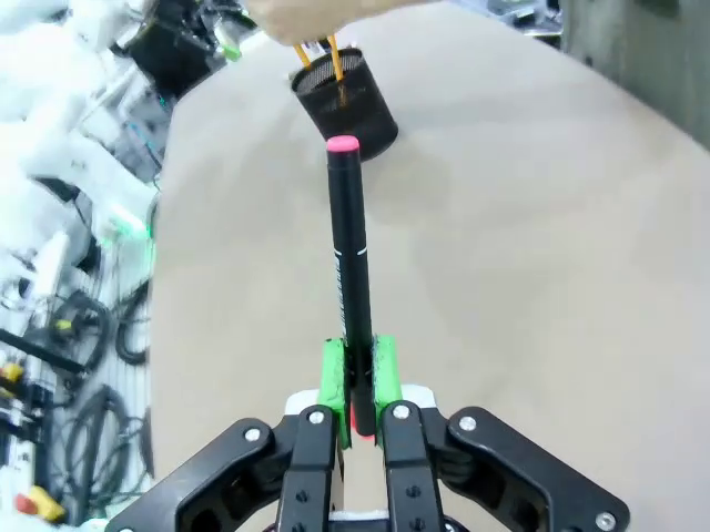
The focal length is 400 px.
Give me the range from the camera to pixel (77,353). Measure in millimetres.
That's 723 mm.
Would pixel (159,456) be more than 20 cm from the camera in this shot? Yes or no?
yes
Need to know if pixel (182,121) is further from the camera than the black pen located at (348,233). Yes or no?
yes
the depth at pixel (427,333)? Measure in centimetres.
28.6 cm.
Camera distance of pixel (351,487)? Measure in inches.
The camera is 9.6 in from pixel (351,487).
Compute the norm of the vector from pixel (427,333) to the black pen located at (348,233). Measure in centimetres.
About 18.8 cm.
